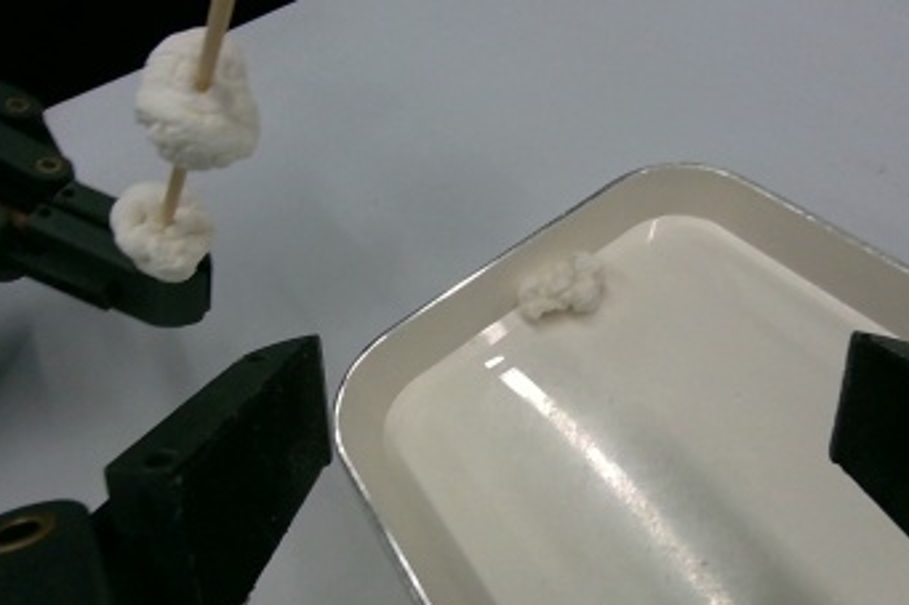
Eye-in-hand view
- Any idea how far the small white cotton ball at [163, 246] is from the skewer at [203, 75]?
[A] 3.2cm
[B] 4.5cm
- B
- Quick one: is the small white cotton ball at [163, 246] under 1cm wide?
[A] Yes
[B] No
- B
- What's the depth of the shallow white tray at [609, 494] in this frame?
[A] 7.1cm
[B] 15.0cm
- B
- Along the viewing direction, how far away is the small white cotton ball at [163, 246]?
[A] 24.3cm
[B] 13.3cm
- B
